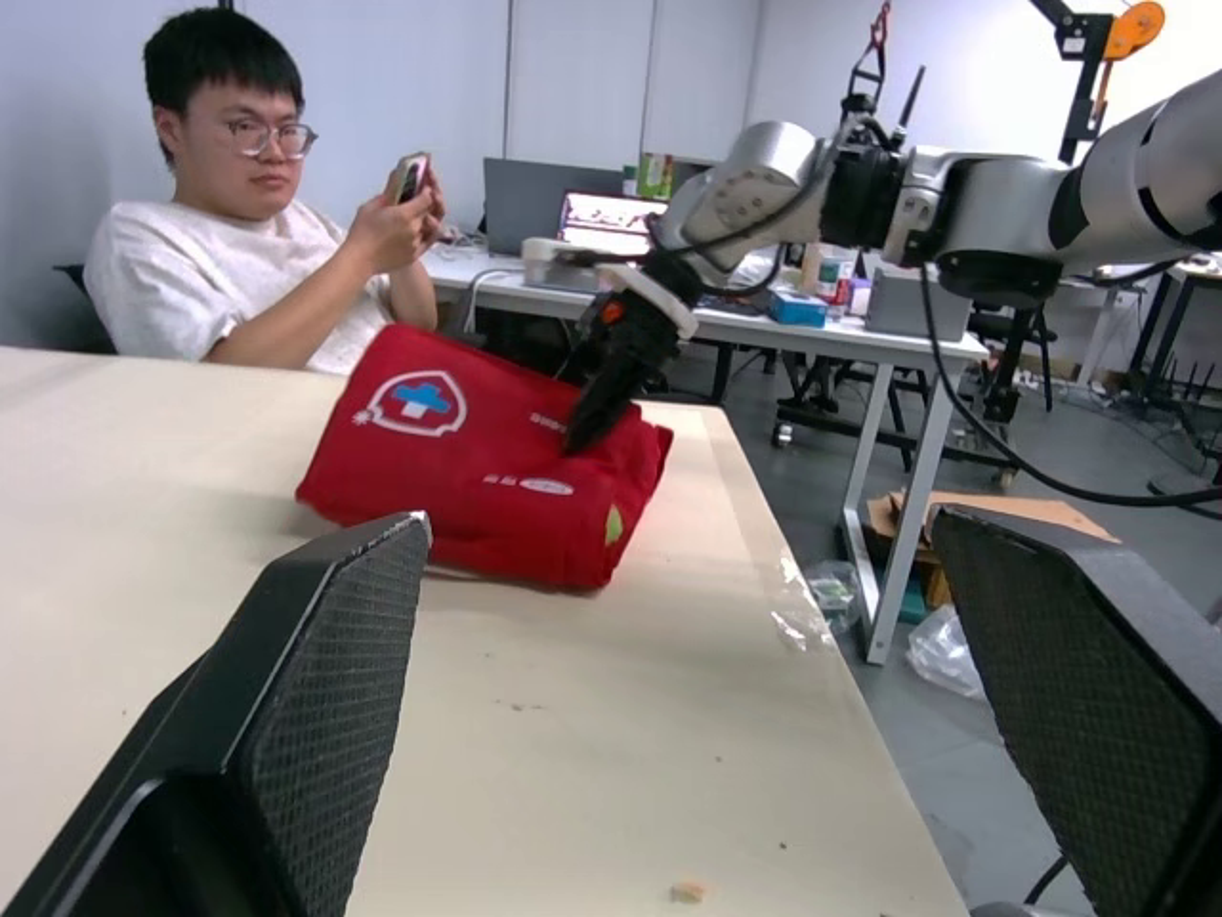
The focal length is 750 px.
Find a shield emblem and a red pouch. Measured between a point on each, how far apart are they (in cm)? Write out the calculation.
Shield emblem: at (422, 402), depth: about 43.0 cm
Red pouch: at (447, 430), depth: about 42.2 cm
Difference across the image: about 2.3 cm
Depth difference = 43.0 - 42.2 = 0.8 cm
Total distance = sqrt(difference across the image^2 + depth difference^2) = sqrt(2.3^2 + 0.8^2) = 2.4 cm
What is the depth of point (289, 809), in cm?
6.2
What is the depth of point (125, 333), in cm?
86.0
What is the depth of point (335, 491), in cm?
41.0
